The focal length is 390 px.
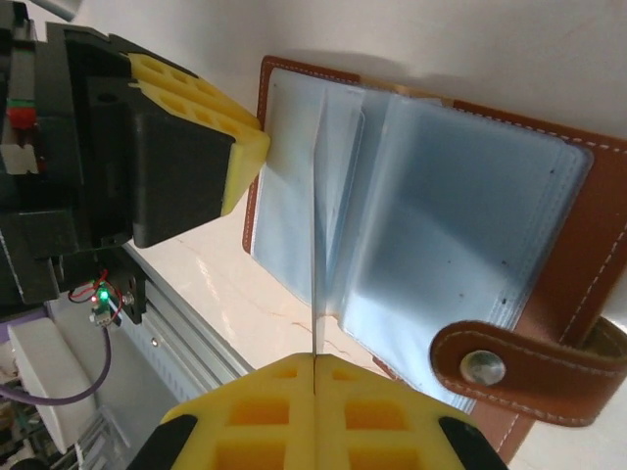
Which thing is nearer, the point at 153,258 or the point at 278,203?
the point at 278,203

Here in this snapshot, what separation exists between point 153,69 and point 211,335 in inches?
8.11

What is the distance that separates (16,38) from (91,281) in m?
0.334

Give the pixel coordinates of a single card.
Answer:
[315, 245]

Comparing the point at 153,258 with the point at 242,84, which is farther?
the point at 153,258

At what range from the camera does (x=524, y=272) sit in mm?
106

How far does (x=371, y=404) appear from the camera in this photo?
7.0 centimetres

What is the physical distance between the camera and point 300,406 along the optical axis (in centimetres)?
6.7

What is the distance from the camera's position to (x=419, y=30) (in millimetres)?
129

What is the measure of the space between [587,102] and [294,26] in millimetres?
116

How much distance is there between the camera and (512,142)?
0.101 m

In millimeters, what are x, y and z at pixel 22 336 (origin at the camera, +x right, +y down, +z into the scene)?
(-522, 182, 686)

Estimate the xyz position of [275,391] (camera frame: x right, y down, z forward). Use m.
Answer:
(-0.007, 0.029, 0.072)

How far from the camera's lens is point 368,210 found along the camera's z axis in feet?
0.461

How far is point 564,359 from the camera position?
0.269ft

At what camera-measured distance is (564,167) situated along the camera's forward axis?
0.094m

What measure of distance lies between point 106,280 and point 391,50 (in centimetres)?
39.0

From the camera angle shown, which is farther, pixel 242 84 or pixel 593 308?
pixel 242 84
